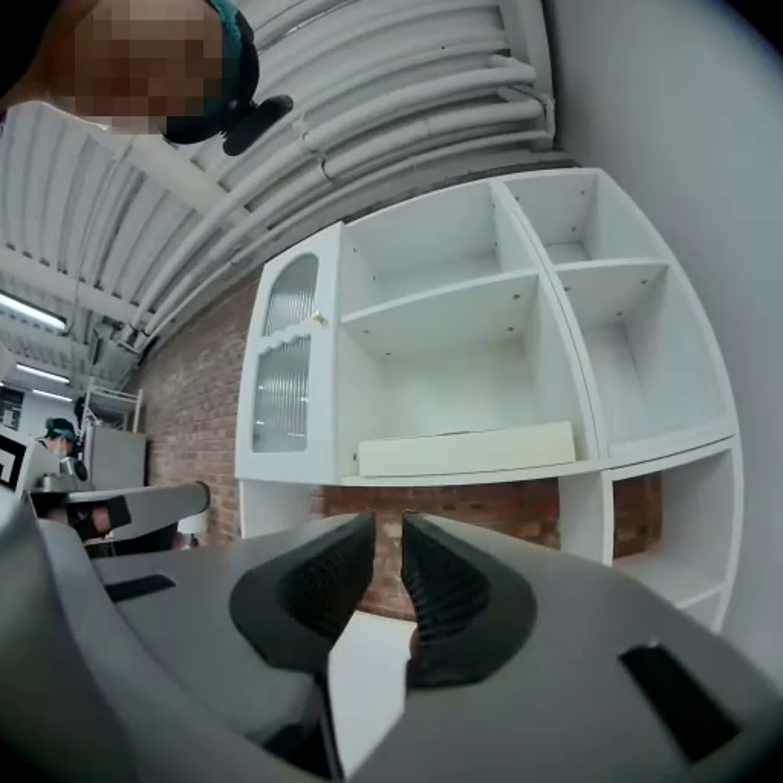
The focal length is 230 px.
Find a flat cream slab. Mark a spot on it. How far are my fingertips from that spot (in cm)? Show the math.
Where the fingertips would meet: pixel (376, 500), depth ≈ 10.7 cm
Flat cream slab: pixel (467, 448), depth ≈ 31.6 cm
Forward = object depth − fingertip depth = 31.6 − 10.7 = 20.9 cm
Right of the fingertips ≈ 11.6 cm
Down from the fingertips ≈ 2.9 cm
Total distance = √(forward² + right² + down²) = √(20.9² + 11.6² + 2.9²) = 24.1 cm
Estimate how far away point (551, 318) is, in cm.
32.1
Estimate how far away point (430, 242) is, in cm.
60.1
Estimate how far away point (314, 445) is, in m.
0.396
